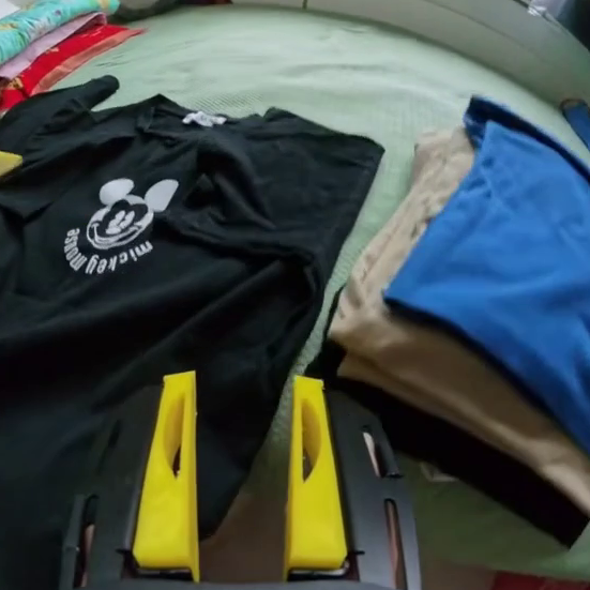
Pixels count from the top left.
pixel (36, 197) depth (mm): 329
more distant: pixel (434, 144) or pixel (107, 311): pixel (434, 144)
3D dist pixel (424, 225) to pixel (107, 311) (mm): 287
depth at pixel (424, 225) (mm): 235
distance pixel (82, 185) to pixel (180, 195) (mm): 162
